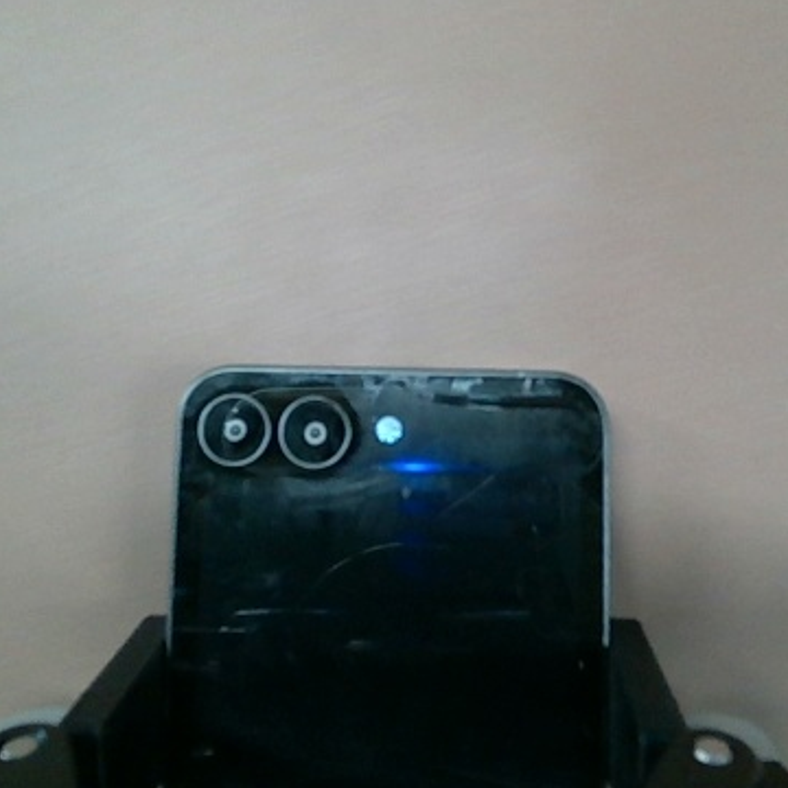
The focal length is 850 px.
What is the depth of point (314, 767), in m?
0.13
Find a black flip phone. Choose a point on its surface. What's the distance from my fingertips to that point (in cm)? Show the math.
Where the fingertips would meet: pixel (398, 653), depth ≈ 16.4 cm
Black flip phone: pixel (388, 635), depth ≈ 13.6 cm
Forward = object depth − fingertip depth = 13.6 − 16.4 = -2.8 cm
Right of the fingertips ≈ 0.0 cm
Down from the fingertips ≈ -1.3 cm
Distance = √(forward² + right² + down²) = √((-2.8)² + 0.0² + (-1.3)²) = 3.1 cm
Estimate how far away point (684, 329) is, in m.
0.16
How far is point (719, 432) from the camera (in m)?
0.16
